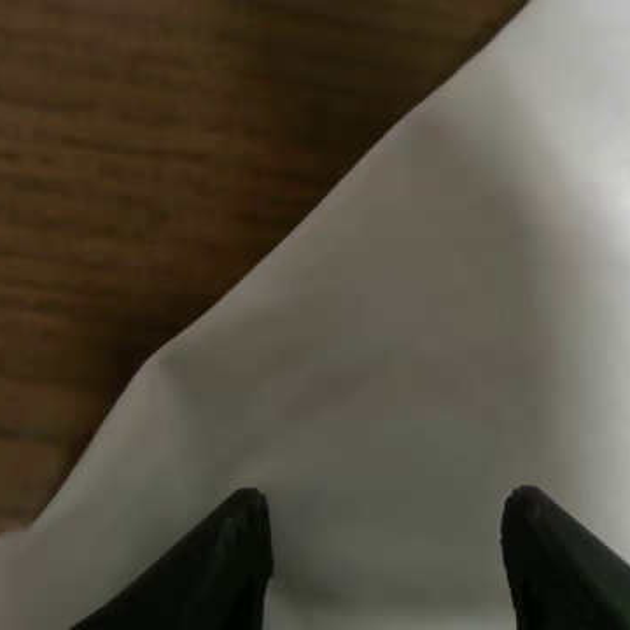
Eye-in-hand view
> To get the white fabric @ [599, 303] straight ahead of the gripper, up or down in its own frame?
It's up in the gripper's frame.
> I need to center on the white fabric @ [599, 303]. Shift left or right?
Going by the photo, right.
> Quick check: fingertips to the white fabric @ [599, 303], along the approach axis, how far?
1.2 inches from the fingertips.
